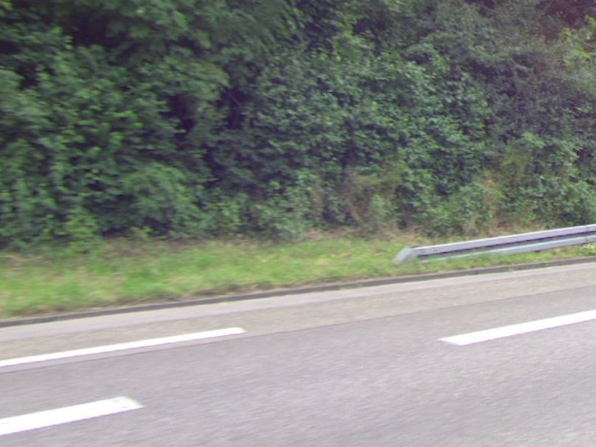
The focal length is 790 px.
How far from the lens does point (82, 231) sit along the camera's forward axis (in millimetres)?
10735

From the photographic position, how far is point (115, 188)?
1126 centimetres

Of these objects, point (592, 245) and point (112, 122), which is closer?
point (112, 122)

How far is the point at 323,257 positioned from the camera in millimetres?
11201

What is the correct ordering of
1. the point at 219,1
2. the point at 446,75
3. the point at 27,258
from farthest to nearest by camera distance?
the point at 446,75
the point at 219,1
the point at 27,258

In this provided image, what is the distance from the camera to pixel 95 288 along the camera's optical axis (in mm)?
8834

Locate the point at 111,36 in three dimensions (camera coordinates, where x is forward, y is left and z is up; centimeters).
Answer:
(1175, 271, 265)

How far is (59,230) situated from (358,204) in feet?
17.1

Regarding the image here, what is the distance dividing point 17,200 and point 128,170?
167 centimetres

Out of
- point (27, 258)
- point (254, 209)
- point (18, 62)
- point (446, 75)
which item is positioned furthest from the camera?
point (446, 75)

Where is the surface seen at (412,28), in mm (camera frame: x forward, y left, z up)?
(17058, -2543, 4165)

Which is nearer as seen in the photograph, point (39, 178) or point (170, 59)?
point (39, 178)

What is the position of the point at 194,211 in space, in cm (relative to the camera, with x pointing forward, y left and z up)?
(1218, 153, 19)

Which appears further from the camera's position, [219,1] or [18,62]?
[219,1]

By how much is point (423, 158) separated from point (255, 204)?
379cm

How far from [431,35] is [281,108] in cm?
520

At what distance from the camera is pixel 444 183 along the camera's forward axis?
15.1 m

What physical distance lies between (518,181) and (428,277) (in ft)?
20.8

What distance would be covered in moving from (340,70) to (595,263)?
5.49 metres

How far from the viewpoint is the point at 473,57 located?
53.2 ft

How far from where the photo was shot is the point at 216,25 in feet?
39.3

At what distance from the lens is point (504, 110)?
16.8 metres

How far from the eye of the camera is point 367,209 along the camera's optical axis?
13.9 m
